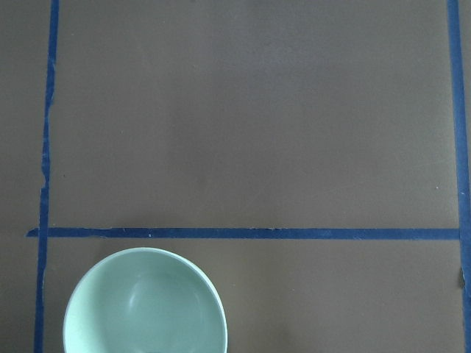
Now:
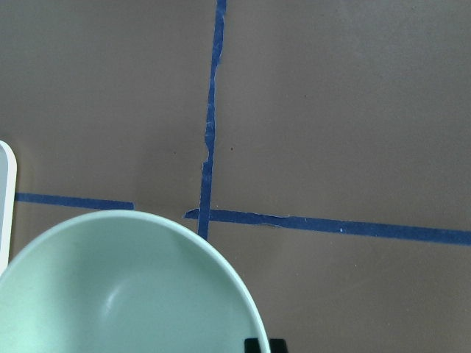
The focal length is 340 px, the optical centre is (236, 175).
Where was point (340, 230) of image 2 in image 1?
[149, 235]
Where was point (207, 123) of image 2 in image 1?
[43, 154]
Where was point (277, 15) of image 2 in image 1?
[96, 67]
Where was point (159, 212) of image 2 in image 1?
[3, 233]
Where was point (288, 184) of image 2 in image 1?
[110, 202]
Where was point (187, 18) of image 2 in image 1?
[23, 65]
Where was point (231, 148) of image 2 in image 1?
[63, 175]
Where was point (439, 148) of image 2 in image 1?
[213, 170]
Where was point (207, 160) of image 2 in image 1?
[44, 186]
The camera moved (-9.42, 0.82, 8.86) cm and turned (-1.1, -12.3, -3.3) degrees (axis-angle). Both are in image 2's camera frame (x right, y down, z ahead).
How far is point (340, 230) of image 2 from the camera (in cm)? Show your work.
Same point in image 1: (149, 235)
Lens distortion: small
With the camera's turn undone = (149, 235) rotated by (1.1, 12.3, 3.3) degrees = (221, 224)
Parallax in x = 221 − 340 = -119 px
Pixels from centre = 221 − 236 = -15 px
Depth = (focal length × move right − pixels from centre × move ahead) / parallax = (340 × (-9.42) − (-15) × 8.86) / (-119) = (-3202.8 − (-132.9)) / (-119) = -3069.9 / (-119) = 25.8 cm
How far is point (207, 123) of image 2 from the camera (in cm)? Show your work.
Same point in image 1: (43, 154)
Lens distortion: small
With the camera's turn undone = (43, 154) rotated by (1.1, 12.3, 3.3) degrees = (131, 141)
Parallax in x = 131 − 207 = -76 px
Pixels from centre = 131 − 236 = -105 px
Depth = (focal length × move right − pixels from centre × move ahead) / parallax = (340 × (-9.42) − (-105) × 8.86) / (-76) = (-3202.8 − (-930.3)) / (-76) = -2272.5 / (-76) = 29.9 cm
